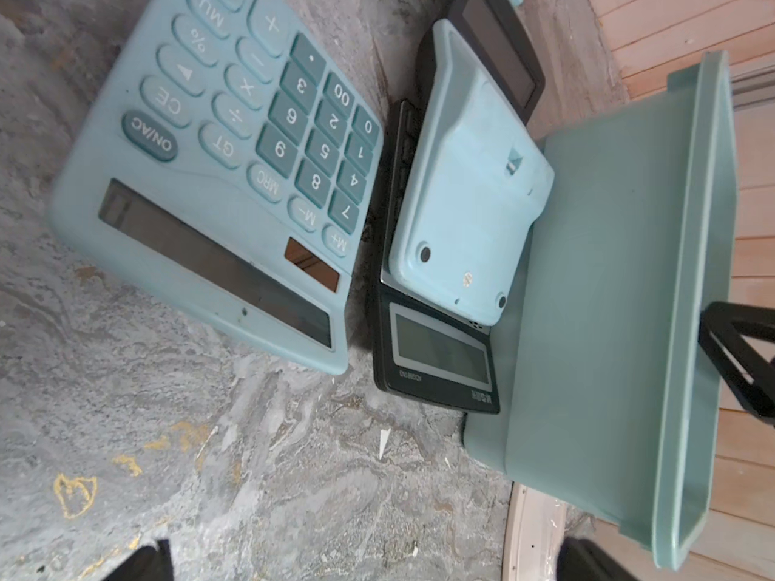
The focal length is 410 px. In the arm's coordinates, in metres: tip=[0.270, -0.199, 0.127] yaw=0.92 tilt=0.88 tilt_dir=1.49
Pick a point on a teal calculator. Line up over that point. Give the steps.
Teal calculator: pixel (221, 160)
Spot straight below the gripper: (178, 446)
Offset right in the image ≈ 0.006 m
Offset up in the image ≈ 0.105 m
Image right, in the arm's axes = (cos(yaw), sin(yaw)) = (cos(0.92), sin(0.92)) = (0.606, 0.796)
Image up, in the arm's axes = (-sin(yaw), cos(yaw)) = (-0.796, 0.606)
Move = offset right · image right + offset up · image up = 0.006 · (0.606, 0.796) + 0.105 · (-0.796, 0.606) = (-0.080, 0.068) m
Goal = tip + move = (0.270, -0.199) + (-0.080, 0.068) = (0.190, -0.131) m
Length of the move = √((-0.080)² + 0.068²) = 0.105 m
Lined up before moving (within 0.02 m)? 0.105 ≥ 0.02, so no
